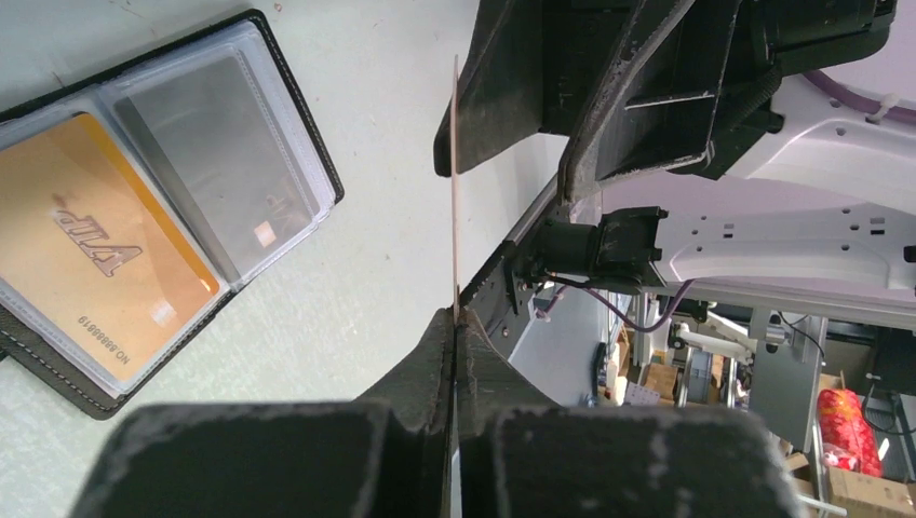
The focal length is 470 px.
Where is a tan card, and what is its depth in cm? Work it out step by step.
Location: (103, 264)
Endpoints: (11, 147), (161, 349)
Size in the image = sqrt((161 - 11)^2 + (349 - 147)^2) = 252 px
Real size ≈ 8.6 cm
Distance = focal length * real size / size in the image = 470 * 8.6 / 252 = 16.0 cm
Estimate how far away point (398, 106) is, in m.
0.32
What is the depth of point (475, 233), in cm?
44.0
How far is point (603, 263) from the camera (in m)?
0.50
